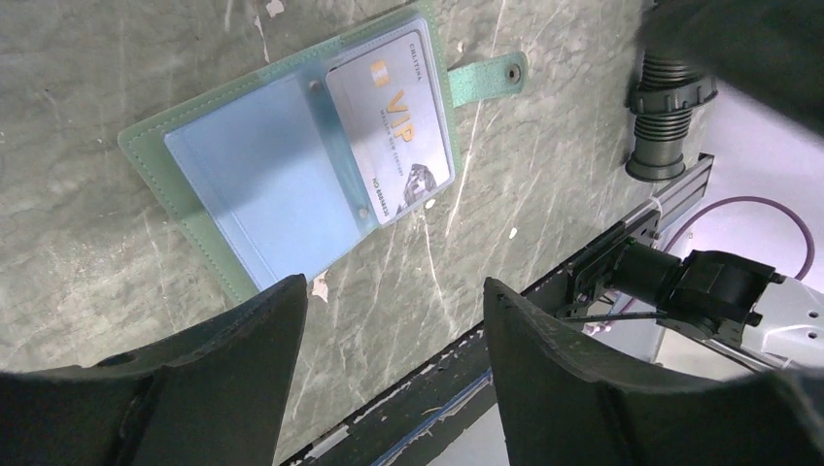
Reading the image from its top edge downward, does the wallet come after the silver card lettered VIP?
yes

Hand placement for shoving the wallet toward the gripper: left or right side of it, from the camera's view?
left

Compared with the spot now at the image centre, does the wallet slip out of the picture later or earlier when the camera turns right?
earlier

